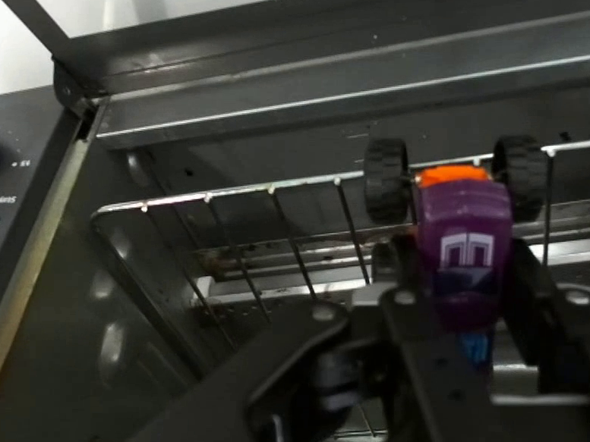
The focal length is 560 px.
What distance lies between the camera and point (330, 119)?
24.6 cm

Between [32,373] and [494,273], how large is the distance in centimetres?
15.4

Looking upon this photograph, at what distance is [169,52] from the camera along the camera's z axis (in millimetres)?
237

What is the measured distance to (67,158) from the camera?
0.785ft

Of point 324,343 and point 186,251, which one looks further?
point 186,251

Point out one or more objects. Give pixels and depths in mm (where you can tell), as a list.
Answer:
- toy car [466, 244]: 137 mm
- wire rack [336, 180]

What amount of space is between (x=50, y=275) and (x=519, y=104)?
0.198 meters

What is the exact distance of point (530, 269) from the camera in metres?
0.140

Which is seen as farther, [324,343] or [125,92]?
[125,92]

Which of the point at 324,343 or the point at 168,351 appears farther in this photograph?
the point at 168,351

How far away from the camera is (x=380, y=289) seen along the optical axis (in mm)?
135

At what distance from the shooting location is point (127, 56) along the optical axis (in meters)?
0.240

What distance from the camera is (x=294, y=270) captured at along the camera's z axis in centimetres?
28.5

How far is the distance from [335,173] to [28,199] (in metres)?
0.132

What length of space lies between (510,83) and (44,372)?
0.196 metres

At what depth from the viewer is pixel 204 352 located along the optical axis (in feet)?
1.001

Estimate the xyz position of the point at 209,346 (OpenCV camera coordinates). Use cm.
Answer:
(-4.5, 6.7, 30.8)

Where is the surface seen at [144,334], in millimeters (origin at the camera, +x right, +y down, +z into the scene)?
(-67, 51, 262)
